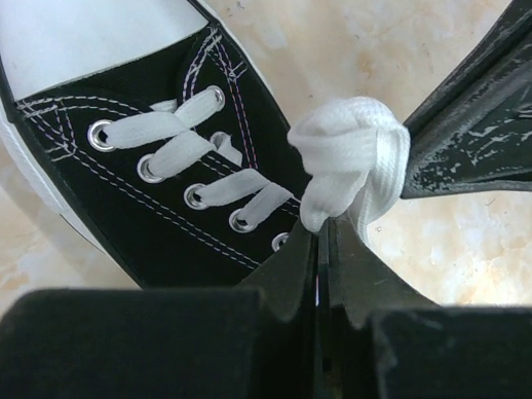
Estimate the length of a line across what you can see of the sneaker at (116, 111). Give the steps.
True size ≈ 8.6 cm
Opposite edges: (30, 182), (223, 25)
Size in the image = √((223 − 30)² + (182 − 25)²) = 249 px
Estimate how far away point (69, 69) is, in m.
0.132
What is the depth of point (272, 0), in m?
0.219
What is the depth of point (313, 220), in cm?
12.2
